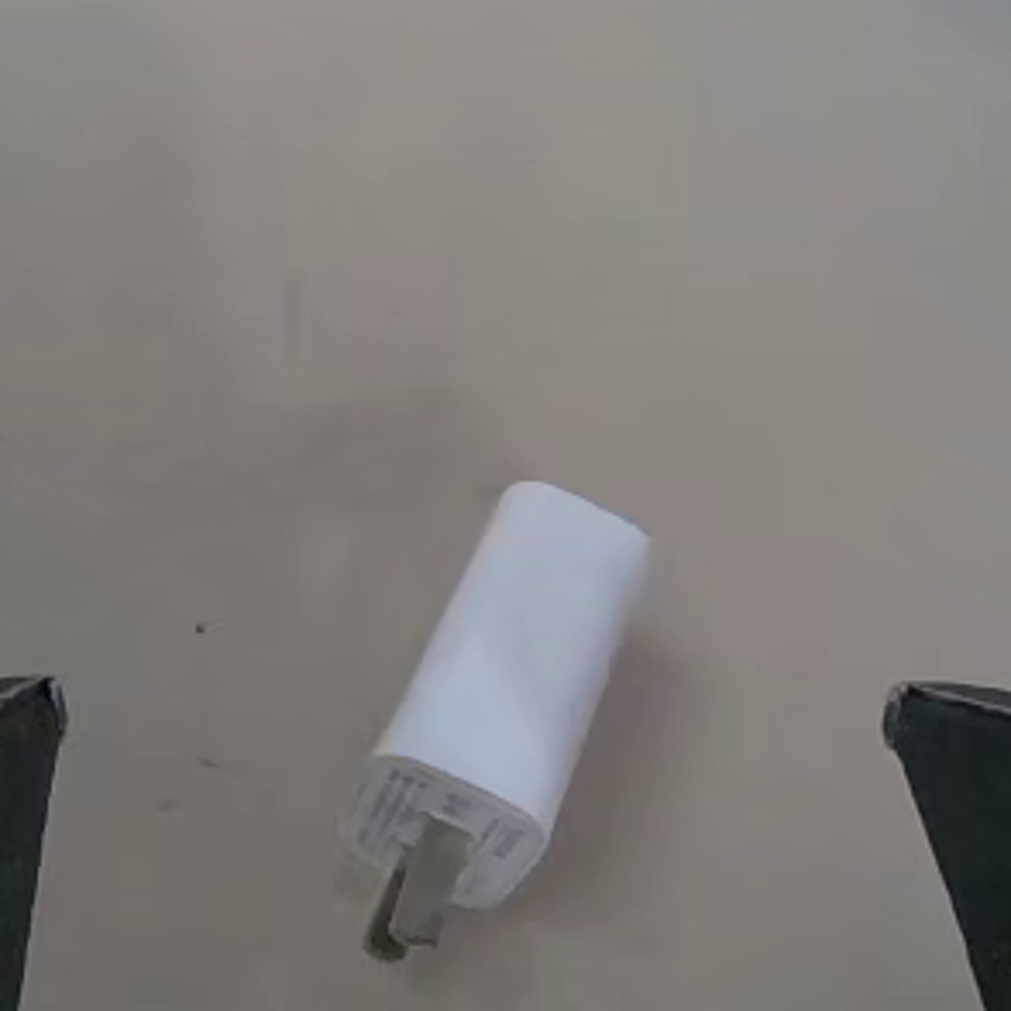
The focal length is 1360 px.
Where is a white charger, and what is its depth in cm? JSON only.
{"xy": [469, 772], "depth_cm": 12.2}
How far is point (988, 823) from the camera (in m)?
0.090
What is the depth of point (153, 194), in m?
0.183
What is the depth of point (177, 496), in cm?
16.1
